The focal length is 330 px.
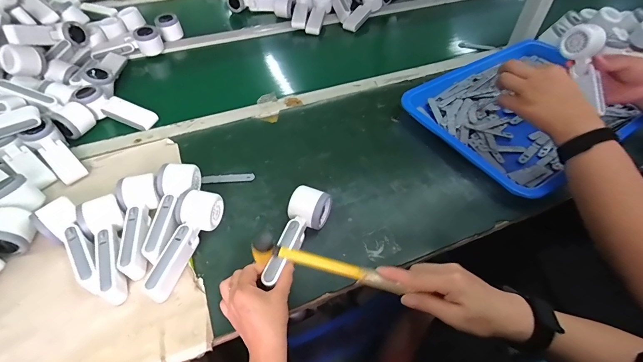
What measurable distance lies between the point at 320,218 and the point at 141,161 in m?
0.362

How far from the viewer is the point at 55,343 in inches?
16.89

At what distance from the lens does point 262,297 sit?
0.407 m

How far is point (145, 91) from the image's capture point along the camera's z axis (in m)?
0.907

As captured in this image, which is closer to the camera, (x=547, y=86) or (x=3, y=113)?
(x=547, y=86)

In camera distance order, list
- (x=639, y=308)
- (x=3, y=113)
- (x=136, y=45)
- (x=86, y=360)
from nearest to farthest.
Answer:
(x=86, y=360) → (x=639, y=308) → (x=3, y=113) → (x=136, y=45)

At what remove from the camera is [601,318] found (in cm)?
51.0

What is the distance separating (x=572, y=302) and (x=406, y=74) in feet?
1.904

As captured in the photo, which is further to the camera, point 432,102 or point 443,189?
point 432,102

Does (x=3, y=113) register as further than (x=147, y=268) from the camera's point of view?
Yes

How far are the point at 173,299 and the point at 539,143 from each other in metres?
0.712

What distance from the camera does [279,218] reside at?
1.796ft

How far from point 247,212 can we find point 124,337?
0.237 metres

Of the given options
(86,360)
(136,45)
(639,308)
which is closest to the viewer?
(86,360)

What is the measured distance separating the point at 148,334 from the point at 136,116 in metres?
0.441

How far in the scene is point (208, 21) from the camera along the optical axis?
1.363 meters

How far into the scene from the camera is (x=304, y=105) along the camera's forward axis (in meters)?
0.730

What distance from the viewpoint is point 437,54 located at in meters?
1.578

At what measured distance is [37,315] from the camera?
17.68 inches

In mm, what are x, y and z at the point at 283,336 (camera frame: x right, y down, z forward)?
(-45, 185, 395)

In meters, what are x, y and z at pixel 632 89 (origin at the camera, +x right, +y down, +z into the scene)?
(0.582, -0.172, 0.620)

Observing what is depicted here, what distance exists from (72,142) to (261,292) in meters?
0.534

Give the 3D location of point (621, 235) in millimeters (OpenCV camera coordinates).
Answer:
(423, 77, 467)
